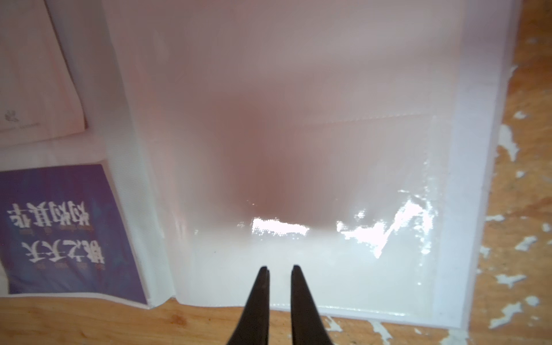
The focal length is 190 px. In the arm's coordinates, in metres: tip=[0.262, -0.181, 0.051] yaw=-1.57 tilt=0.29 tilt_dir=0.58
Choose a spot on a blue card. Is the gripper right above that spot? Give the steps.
Blue card: pixel (65, 227)
Spot straight below the gripper: (285, 236)
Offset right in the picture ≈ -0.177 m
Offset up in the picture ≈ -0.007 m, ignoring height (the point only appears above the landing spot because of the viewpoint)
Picture right, in the arm's axes = (cos(yaw), sin(yaw)) = (cos(-1.57), sin(-1.57)) = (0.001, -1.000)
Picture up, in the arm's axes = (-sin(yaw), cos(yaw)) = (1.000, 0.001)
Move = offset right · picture right + offset up · picture up = -0.177 · (0.001, -1.000) + (-0.007) · (1.000, 0.001) = (-0.007, 0.177) m
New position = tip + move = (0.262, -0.181) + (-0.007, 0.177) = (0.255, -0.004) m
Length of the move = √((-0.007)² + 0.177²) = 0.177 m
Lined up (within 0.02 m)? 0.177 ≥ 0.02, so no
